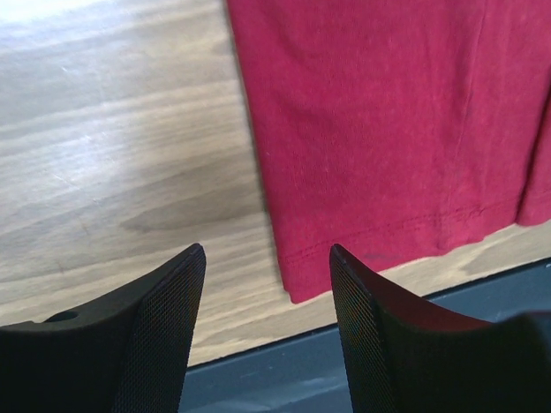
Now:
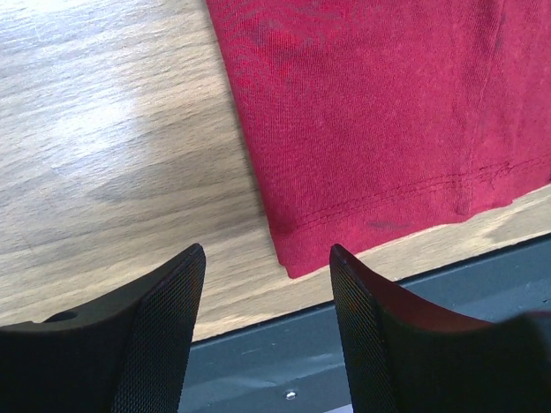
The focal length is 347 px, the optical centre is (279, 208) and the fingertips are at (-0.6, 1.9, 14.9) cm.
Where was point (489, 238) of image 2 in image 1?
[464, 271]
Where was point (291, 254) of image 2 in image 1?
[295, 280]
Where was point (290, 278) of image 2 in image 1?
[292, 303]
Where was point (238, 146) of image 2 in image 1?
[256, 187]
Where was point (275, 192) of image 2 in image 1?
[285, 226]
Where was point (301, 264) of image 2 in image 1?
[303, 290]
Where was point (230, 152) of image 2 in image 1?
[248, 191]
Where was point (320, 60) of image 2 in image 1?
[329, 120]
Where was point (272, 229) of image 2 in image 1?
[280, 257]
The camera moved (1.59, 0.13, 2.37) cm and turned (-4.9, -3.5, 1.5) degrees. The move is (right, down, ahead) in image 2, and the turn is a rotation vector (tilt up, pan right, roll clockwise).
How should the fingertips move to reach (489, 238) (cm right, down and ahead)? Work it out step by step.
Match in image 1: (464, 271)
Lens distortion: small
Corrected for the turn = (464, 271) rotated by (4.9, 3.5, -1.5) degrees = (491, 237)
Parallax in x = 491 - 489 = 2 px, too small to triangulate
Estimated depth ≈ 21.5 cm
Right of the camera ≈ 13.2 cm
Down from the camera ≈ 1.9 cm
Offset = (right, down, depth) - fingertips = (13.2, 1.9, 21.5) - (-0.6, 1.9, 14.9) = (13.8, 0.0, 6.6) cm
Between the fingers? no
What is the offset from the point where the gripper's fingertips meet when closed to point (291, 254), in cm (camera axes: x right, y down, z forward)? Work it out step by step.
Match in image 1: (295, 280)
Lens distortion: small
Corrected for the turn = (295, 280) rotated by (4.9, 3.5, -1.5) degrees = (317, 249)
Parallax in x = 317 - 291 = 26 px
Pixels from centre = 317 - 279 = 38 px
Depth = (focal length * move right - pixels from centre * move ahead) / parallax = (347 * 1.59 - 38 * 2.37) / 26 = (551.73 - 90.06) / 26 = 461.67 / 26 = 17.8 cm
Right of the camera = (x - centre x) * depth / focal length = (291 - 279) * 17.8 / 347 = 0.6 cm
Down from the camera = (y - centre y) * depth / focal length = (254 - 208) * 17.8 / 347 = 2.4 cm
Offset = (right, down, depth) - fingertips = (0.6, 2.4, 17.8) - (-0.6, 1.9, 14.9) = (1.2, 0.5, 2.9) cm
Between the fingers? no
